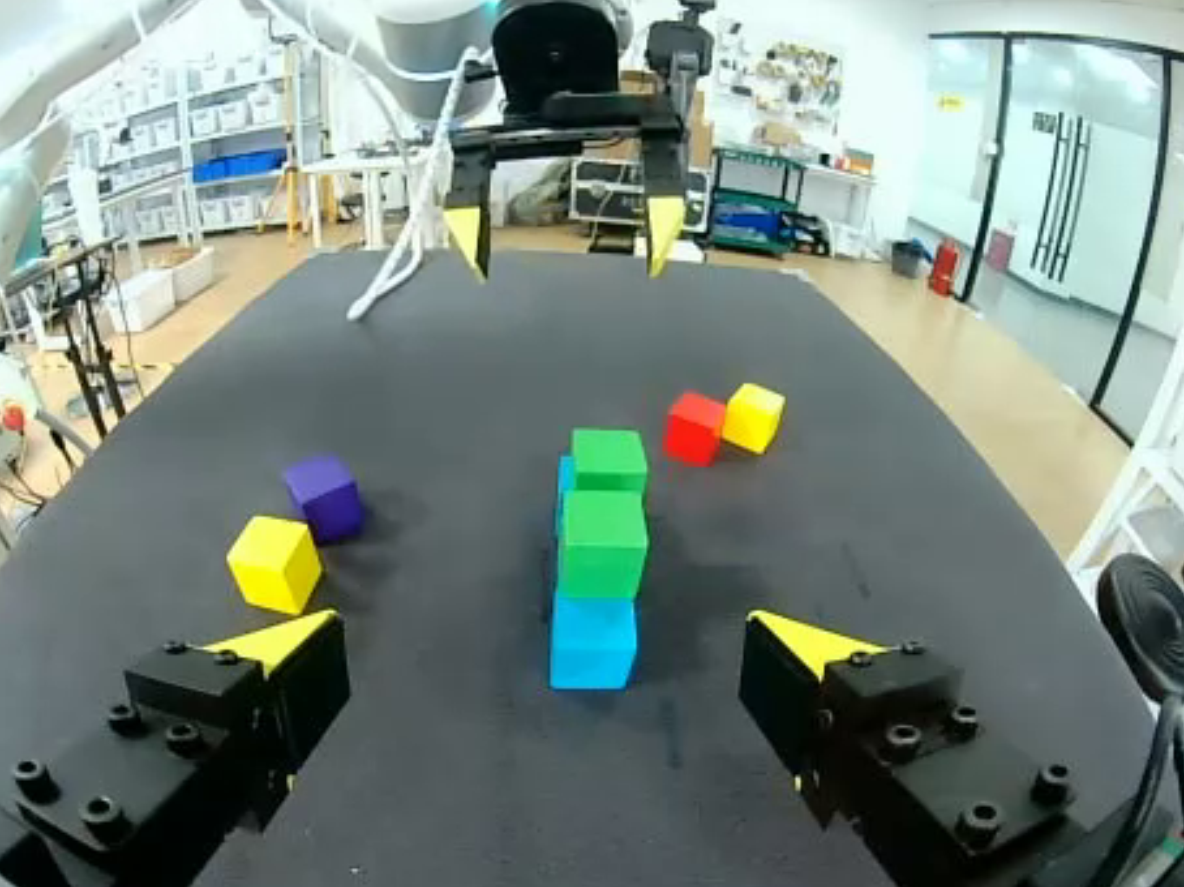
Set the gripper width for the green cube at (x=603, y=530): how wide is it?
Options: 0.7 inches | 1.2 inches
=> 1.2 inches
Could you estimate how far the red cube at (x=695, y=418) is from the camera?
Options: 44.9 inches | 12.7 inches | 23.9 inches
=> 12.7 inches
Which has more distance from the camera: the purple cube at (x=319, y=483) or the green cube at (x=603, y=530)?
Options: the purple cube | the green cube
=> the purple cube
